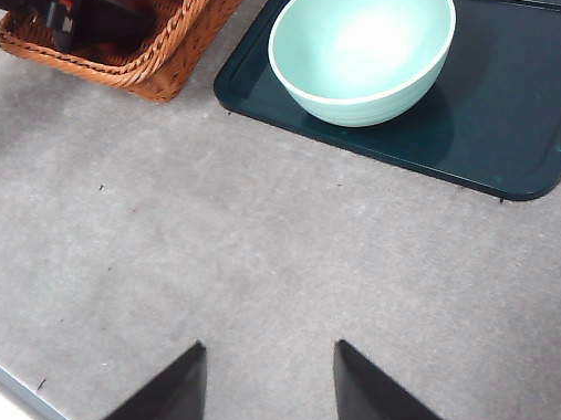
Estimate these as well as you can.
Should the gripper move to the right or to the left in order to line up with the basket at (154, 73)? left
Tell me: which way should the gripper move sideways to avoid the teal bowl at (361, 41), left or right? left
